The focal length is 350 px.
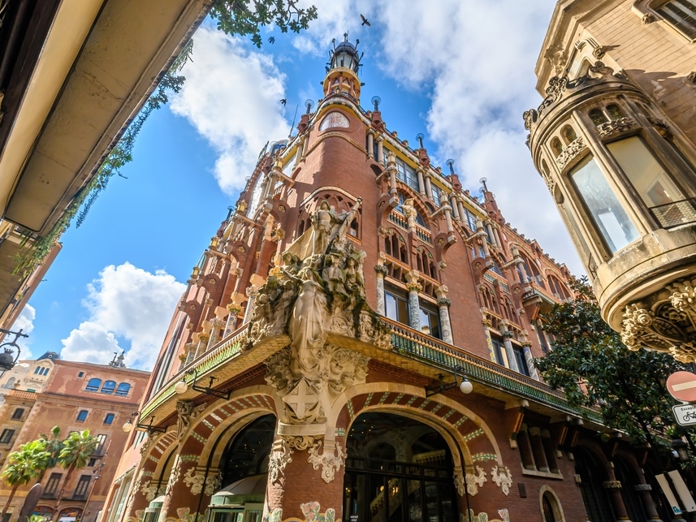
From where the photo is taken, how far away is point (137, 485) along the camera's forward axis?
49.5ft

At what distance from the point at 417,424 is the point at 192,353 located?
419 inches

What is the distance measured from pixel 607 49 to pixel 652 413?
37.5ft

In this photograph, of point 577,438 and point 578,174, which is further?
point 577,438

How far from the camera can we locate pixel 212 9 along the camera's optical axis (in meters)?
4.30

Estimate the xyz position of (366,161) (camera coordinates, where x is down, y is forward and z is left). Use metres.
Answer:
(-5.44, 19.36, -1.10)

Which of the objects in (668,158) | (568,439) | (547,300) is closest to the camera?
(668,158)

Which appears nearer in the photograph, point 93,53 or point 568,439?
point 93,53

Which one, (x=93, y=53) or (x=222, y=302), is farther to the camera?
(x=222, y=302)

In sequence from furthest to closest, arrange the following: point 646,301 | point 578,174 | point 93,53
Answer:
1. point 578,174
2. point 646,301
3. point 93,53

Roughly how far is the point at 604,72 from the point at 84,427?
182 feet

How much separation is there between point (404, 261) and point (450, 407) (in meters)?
6.91

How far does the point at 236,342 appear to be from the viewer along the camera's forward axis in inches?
429

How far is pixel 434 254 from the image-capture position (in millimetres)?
17965

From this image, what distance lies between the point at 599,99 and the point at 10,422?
200 ft

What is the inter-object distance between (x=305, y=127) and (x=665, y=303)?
22316 millimetres

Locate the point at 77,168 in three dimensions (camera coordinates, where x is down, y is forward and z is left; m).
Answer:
(-1.42, 5.73, 4.12)

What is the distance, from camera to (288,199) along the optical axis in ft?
59.1

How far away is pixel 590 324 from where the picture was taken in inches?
502

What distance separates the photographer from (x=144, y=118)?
6082mm

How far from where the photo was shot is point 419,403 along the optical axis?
450 inches

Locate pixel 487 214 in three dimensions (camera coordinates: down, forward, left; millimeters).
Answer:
(-3667, 27260, -11160)

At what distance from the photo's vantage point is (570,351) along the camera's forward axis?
40.7 feet
